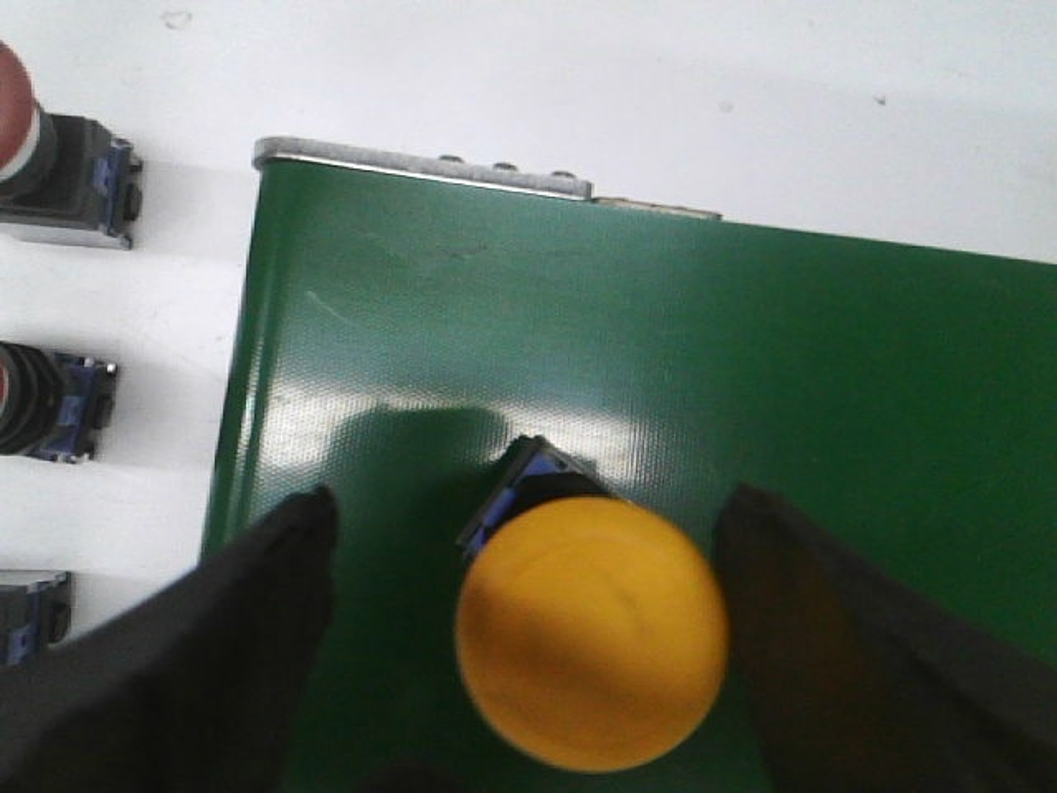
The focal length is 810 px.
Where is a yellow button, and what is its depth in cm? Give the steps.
Location: (588, 636)
Endpoints: (508, 742), (655, 514)
Span in the image = sqrt((655 - 508)^2 + (742 - 514)^2) = 271 px
Actual span ≈ 3.7 cm
Distance = focal length * actual span / span in the image = 810 * 3.7 / 271 = 11.1 cm
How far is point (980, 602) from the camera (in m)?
0.194
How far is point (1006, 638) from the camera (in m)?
0.194
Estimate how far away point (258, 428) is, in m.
0.183
